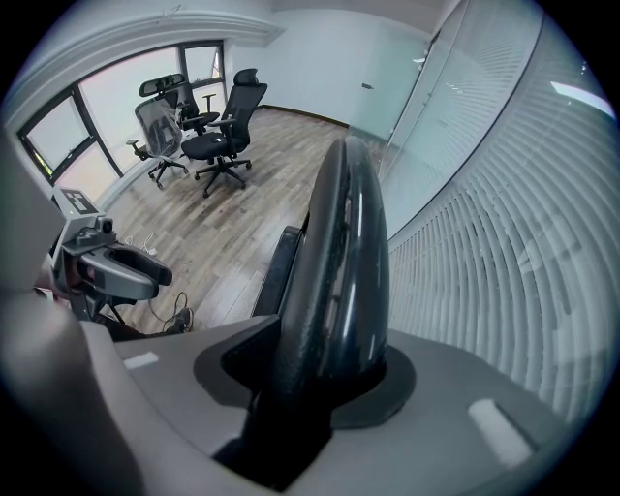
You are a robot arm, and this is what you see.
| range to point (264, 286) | 27 centimetres. |
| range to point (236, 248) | 108 centimetres. |
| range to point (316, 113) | 296 centimetres. |
